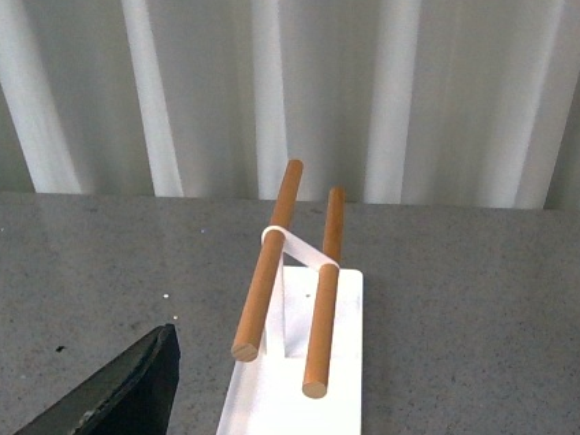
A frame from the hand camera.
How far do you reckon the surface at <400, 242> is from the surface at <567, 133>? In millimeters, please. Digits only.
269

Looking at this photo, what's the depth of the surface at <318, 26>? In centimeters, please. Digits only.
61.5

